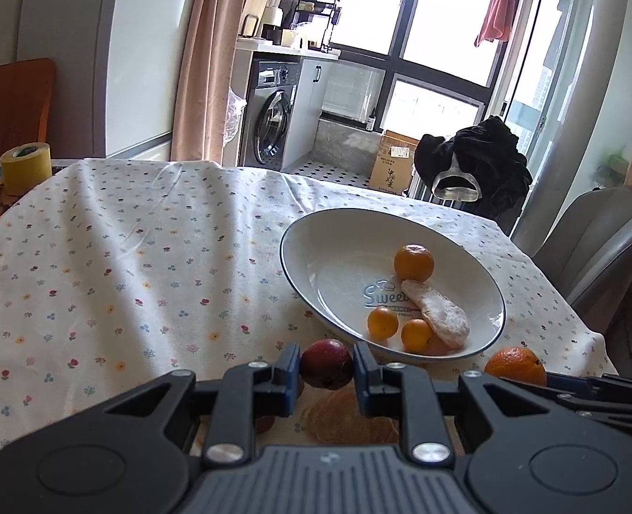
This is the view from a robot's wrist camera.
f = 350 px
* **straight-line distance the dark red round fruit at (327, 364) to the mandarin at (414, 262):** 216 mm
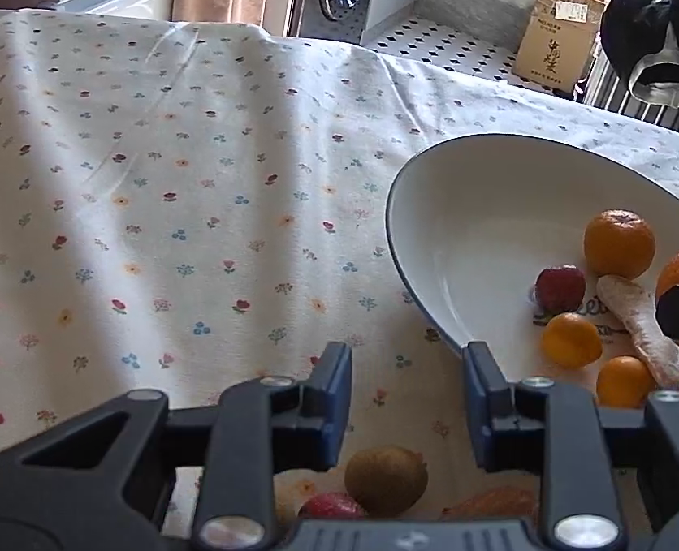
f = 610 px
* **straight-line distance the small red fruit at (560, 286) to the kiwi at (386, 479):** 138 mm
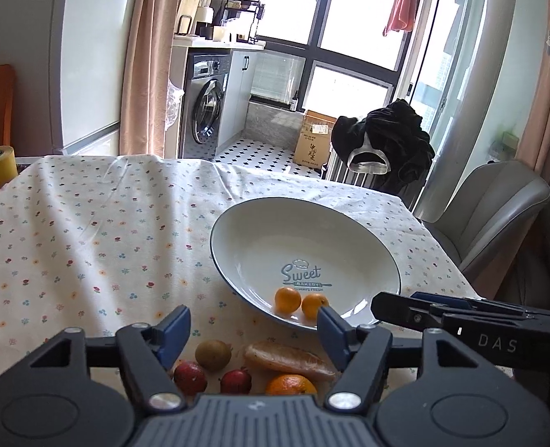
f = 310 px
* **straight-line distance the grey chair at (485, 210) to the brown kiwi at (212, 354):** 1197 mm
